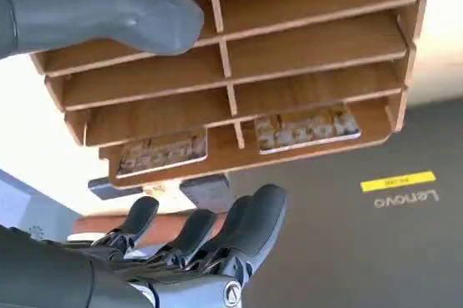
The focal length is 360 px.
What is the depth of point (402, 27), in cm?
20.0
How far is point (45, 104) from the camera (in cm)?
37.2
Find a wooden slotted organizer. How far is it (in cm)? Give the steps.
Position in the image: (306, 43)
Edge pixels: (56, 101), (415, 39)
Size in the image = sqrt((415 - 56)**2 + (101 - 39)**2) = 364 px
Physical size ~ 20.5 cm
Distance = focal length * physical size / size in the image = 360 * 20.5 / 364 = 20.3 cm
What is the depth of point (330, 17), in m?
0.181
